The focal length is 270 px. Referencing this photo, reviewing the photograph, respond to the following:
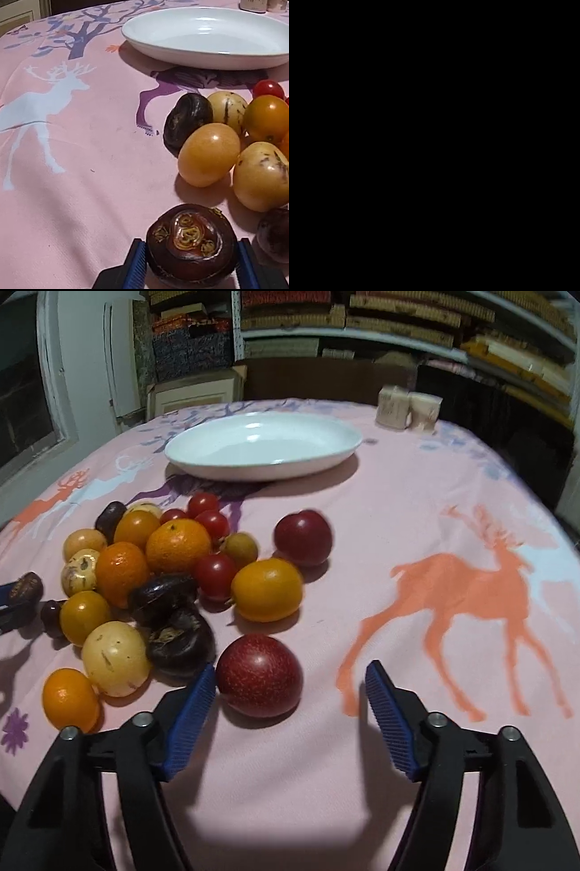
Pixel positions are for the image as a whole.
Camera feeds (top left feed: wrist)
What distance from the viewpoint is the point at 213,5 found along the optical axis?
60.0 centimetres

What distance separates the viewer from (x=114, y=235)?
0.479 ft

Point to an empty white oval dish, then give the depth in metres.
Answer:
(216, 40), 0.377 metres

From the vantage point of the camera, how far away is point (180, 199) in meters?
0.169

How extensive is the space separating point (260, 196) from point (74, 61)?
32.5cm

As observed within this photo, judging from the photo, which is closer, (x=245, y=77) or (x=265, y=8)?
(x=245, y=77)

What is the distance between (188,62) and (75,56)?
18.7 centimetres

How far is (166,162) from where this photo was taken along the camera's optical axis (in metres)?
0.197

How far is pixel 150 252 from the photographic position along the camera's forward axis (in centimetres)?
10.9

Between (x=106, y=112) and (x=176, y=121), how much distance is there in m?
0.085

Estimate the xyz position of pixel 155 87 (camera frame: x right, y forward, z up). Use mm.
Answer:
(10, 282, 60)

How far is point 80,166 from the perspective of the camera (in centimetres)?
19.4

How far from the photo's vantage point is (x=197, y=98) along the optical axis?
0.193 metres

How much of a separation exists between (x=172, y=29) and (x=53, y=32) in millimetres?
266

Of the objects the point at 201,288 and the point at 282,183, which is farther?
the point at 282,183

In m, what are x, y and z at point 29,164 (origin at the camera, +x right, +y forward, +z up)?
(-0.091, 0.199, -0.013)

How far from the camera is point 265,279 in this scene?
0.074 metres

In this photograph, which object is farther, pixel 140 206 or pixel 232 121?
pixel 232 121

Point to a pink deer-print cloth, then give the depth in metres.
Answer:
[18, 198], 0.180 metres

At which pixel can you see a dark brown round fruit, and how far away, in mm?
[192, 242], 104 mm
